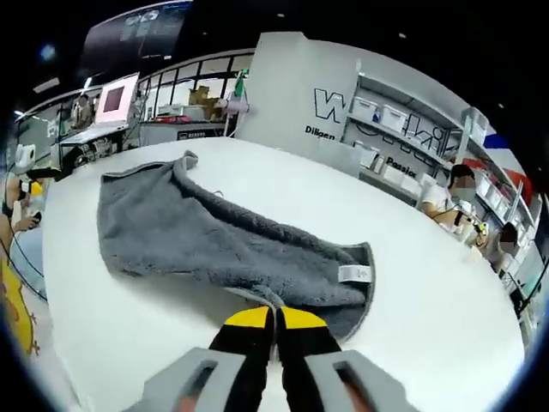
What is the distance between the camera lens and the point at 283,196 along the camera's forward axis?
1.570 ft

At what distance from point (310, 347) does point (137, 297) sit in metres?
0.202

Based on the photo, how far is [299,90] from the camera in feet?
7.374

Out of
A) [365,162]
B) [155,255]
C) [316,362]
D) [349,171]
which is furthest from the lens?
[365,162]

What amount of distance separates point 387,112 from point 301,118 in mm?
1366

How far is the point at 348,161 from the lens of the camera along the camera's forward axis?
1457 mm

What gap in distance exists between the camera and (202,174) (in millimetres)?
490

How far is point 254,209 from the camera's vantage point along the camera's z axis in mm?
384

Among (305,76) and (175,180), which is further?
(305,76)

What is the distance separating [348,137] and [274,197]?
7.937ft

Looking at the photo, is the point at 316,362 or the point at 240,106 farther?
the point at 240,106

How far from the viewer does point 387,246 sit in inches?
15.13

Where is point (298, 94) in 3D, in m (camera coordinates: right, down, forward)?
(0.359, -1.926, 2.285)

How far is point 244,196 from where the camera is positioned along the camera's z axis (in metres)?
0.432

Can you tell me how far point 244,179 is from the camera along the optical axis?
1.717 ft

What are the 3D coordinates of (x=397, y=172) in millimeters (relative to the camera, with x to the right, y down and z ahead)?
(1461, -561, 1753)

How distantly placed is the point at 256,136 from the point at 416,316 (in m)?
3.058

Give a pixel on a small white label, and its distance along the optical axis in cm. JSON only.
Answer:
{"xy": [356, 274], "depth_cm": 24.5}
